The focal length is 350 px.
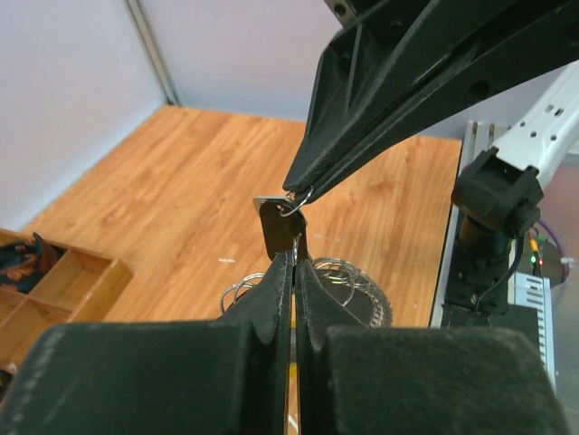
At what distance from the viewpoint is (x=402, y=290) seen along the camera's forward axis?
46.5 centimetres

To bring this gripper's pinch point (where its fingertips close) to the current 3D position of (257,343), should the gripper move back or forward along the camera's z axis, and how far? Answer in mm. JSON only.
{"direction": "back", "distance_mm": 109}

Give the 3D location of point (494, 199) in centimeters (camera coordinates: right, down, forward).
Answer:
(21.3, -2.2, 37.5)

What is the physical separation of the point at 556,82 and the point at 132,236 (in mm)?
624

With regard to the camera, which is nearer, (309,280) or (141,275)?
(309,280)

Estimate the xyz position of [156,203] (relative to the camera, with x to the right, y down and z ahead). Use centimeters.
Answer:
(-25.2, -3.2, 64.4)

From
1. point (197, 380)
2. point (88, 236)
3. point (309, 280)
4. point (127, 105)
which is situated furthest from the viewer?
point (127, 105)

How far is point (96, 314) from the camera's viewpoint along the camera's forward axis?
480 mm

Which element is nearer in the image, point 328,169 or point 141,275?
point 328,169

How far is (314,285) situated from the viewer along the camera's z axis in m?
0.107

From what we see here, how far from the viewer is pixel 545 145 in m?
0.361

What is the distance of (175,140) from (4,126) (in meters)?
0.296

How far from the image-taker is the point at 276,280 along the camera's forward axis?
111mm

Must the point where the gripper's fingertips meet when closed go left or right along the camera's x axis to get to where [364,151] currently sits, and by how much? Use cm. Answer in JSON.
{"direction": "right", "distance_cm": 2.8}

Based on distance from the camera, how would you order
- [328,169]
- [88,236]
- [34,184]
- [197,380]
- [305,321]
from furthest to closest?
[34,184] → [88,236] → [328,169] → [305,321] → [197,380]

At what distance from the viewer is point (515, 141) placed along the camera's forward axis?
380 millimetres

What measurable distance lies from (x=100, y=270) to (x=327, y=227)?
0.355 metres

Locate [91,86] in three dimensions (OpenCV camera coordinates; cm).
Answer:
(-43.0, -28.3, 73.9)

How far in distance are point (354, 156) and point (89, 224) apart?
62.8 centimetres

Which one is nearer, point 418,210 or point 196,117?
point 418,210

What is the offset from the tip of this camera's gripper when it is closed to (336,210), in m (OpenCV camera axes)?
(0.067, -0.035, 0.427)

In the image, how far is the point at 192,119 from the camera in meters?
0.832

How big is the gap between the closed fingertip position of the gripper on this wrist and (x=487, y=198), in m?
0.314

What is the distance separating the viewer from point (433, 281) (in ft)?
1.537

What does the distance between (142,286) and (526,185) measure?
0.510 meters

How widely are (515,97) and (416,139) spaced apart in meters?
0.182

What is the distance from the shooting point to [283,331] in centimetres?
7.7
